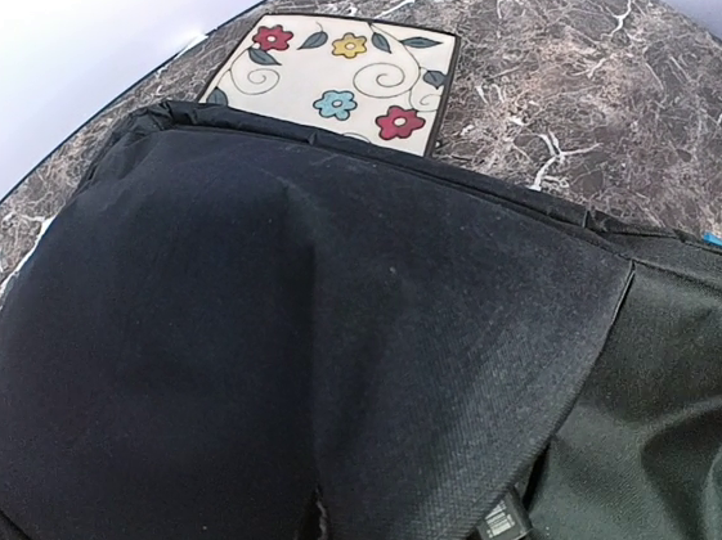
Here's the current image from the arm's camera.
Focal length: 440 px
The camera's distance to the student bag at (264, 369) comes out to 13.9 centimetres.
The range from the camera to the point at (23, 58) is 30.9 centimetres.
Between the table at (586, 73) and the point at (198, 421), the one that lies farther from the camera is the table at (586, 73).
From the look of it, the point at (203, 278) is 15.4 centimetres from the camera.
